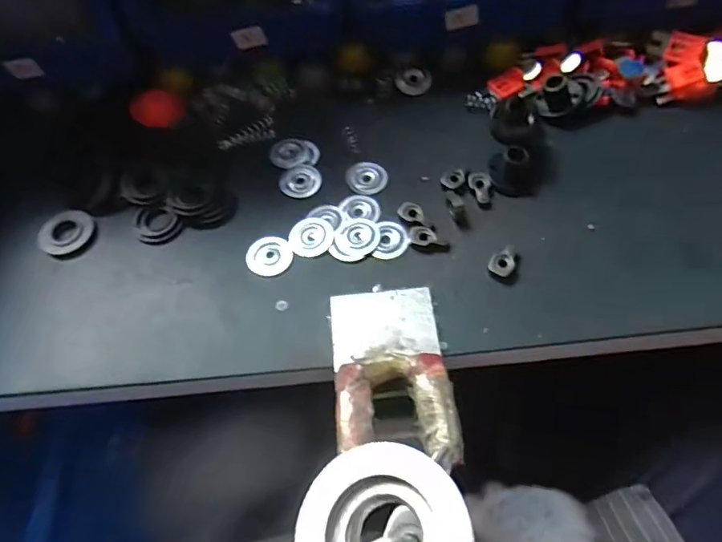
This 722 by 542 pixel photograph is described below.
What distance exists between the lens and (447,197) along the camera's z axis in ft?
1.321

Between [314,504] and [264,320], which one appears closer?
[314,504]

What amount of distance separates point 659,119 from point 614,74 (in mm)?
57

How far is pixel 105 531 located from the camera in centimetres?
59.0

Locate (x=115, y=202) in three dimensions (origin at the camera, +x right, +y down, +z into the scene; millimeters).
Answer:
(-209, -58, 420)

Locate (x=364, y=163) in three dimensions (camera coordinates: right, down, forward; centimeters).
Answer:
(0.3, -9.4, 43.1)

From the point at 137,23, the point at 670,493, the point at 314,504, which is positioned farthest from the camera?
the point at 137,23

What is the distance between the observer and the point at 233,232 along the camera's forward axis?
1.330ft

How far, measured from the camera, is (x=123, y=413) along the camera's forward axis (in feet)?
2.027

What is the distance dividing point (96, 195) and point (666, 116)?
0.499 metres

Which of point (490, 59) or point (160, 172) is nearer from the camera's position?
point (160, 172)

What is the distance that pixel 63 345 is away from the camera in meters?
0.367

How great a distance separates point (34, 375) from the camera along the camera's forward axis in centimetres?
36.0

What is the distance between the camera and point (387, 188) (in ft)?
1.372

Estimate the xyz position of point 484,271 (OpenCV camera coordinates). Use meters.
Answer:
(0.094, 0.000, 0.375)

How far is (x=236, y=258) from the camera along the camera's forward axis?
0.392m

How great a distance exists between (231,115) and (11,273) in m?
0.230

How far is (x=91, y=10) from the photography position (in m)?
0.434

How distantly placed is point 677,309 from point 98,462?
0.632 meters

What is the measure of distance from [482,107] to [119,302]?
35.1 cm

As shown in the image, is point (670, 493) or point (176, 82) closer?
point (670, 493)

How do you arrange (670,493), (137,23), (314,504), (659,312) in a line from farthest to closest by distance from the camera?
1. (137,23)
2. (670,493)
3. (659,312)
4. (314,504)

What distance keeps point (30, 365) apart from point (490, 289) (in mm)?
345
